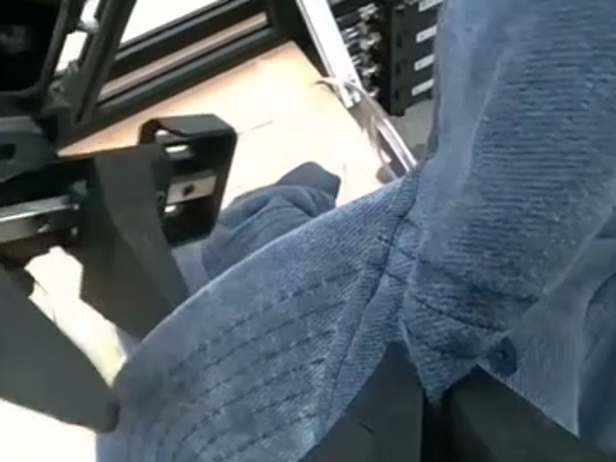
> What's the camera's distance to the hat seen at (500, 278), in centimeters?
9.1 cm
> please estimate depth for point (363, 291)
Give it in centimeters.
12.8 cm
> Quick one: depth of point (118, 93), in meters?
0.559 m
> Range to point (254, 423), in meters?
0.142 m
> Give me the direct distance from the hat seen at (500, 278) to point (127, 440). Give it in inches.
4.8 in
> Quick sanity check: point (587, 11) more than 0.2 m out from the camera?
no
